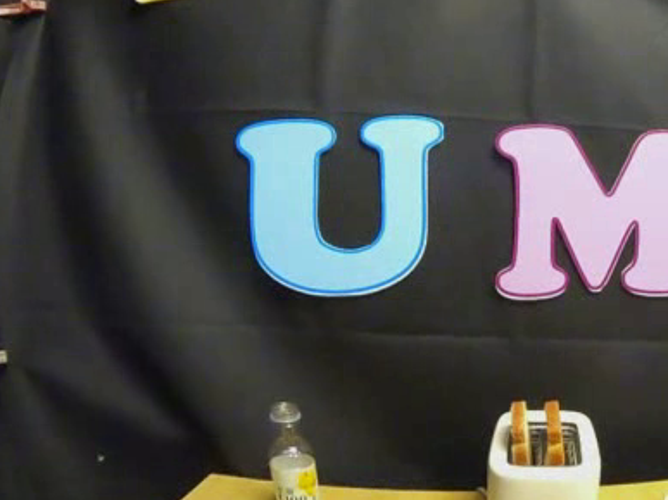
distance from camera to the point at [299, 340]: 80 cm
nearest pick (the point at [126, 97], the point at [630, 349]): the point at [630, 349]
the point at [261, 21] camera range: 84 cm
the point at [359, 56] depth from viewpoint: 81 cm
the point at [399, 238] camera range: 78 cm
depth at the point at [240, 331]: 82 cm
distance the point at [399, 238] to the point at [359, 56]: 33 cm
